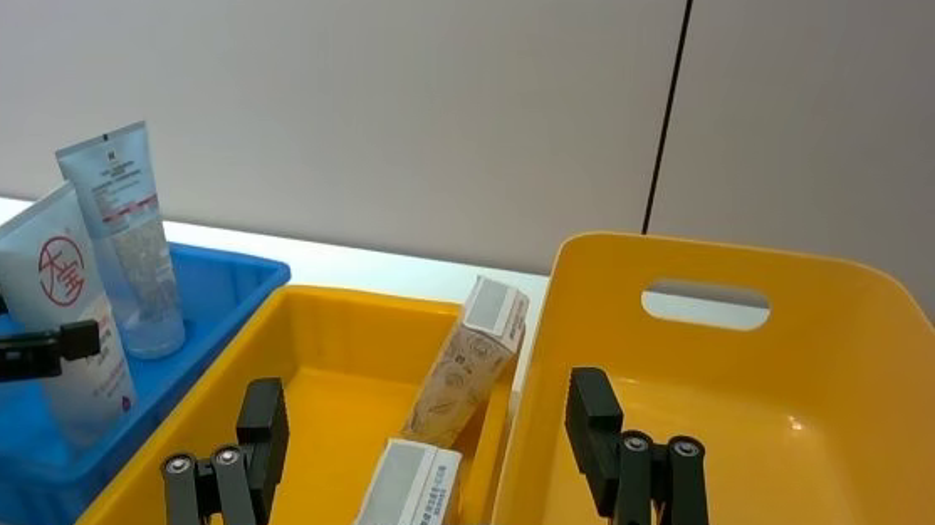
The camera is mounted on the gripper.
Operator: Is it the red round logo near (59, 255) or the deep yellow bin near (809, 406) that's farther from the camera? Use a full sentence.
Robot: Between the red round logo near (59, 255) and the deep yellow bin near (809, 406), the greater distance from the camera belongs to the deep yellow bin.
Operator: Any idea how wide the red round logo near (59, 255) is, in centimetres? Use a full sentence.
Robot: The real width of the red round logo near (59, 255) is roughly 2.2 centimetres.
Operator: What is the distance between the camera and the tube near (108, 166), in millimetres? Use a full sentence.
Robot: Looking through the camera, the tube near (108, 166) is about 409 millimetres away.
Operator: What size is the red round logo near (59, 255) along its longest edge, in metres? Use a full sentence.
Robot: Judging from the image, the red round logo near (59, 255) is about 0.036 metres long.
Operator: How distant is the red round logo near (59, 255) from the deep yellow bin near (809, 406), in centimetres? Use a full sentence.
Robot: The red round logo near (59, 255) lies at a distance from the deep yellow bin near (809, 406) of about 46.7 centimetres.
